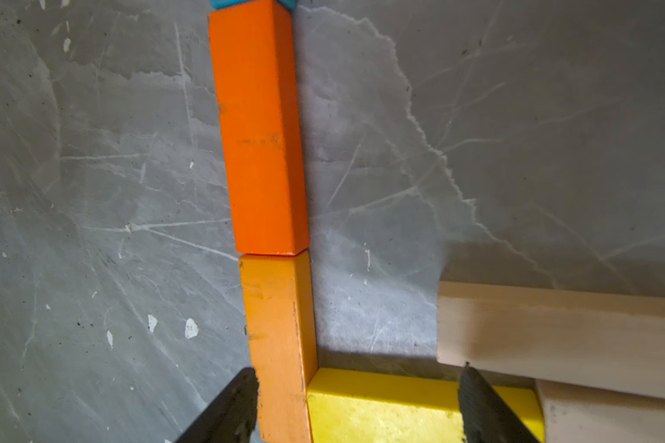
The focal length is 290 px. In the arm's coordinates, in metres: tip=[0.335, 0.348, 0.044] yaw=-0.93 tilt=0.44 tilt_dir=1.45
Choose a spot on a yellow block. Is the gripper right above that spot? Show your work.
Yellow block: pixel (384, 419)
Spot straight below the gripper: (379, 328)
Error right in the picture ~ 0.006 m
Error up in the picture ~ -0.028 m
Picture right, in the arm's axes = (cos(yaw), sin(yaw)) = (cos(-0.93), sin(-0.93)) = (0.598, -0.802)
Picture up, in the arm's axes = (-sin(yaw), cos(yaw)) = (0.802, 0.598)
Move = error right * picture right + error up * picture up = 0.006 * (0.598, -0.802) + (-0.028) * (0.802, 0.598) = (-0.019, -0.022) m
Target = tip + move = (0.335, 0.348) + (-0.019, -0.022) = (0.316, 0.326) m
Length of the move = sqrt((-0.019)**2 + (-0.022)**2) = 0.029 m
Lined up (within 0.02 m)? 0.029 >= 0.02, so no
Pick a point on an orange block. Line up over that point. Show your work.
Orange block: pixel (252, 40)
Spot straight below the gripper: (379, 328)
Error right in the picture ~ -0.047 m
Error up in the picture ~ 0.107 m
Picture right, in the arm's axes = (cos(yaw), sin(yaw)) = (cos(-0.93), sin(-0.93)) = (0.598, -0.802)
Picture up, in the arm's axes = (-sin(yaw), cos(yaw)) = (0.802, 0.598)
Move = error right * picture right + error up * picture up = -0.047 * (0.598, -0.802) + 0.107 * (0.802, 0.598) = (0.058, 0.102) m
Target = tip + move = (0.335, 0.348) + (0.058, 0.102) = (0.393, 0.450) m
Length of the move = sqrt(0.058**2 + 0.102**2) = 0.117 m
Already lined up (within 0.02 m)? 0.117 >= 0.02, so no
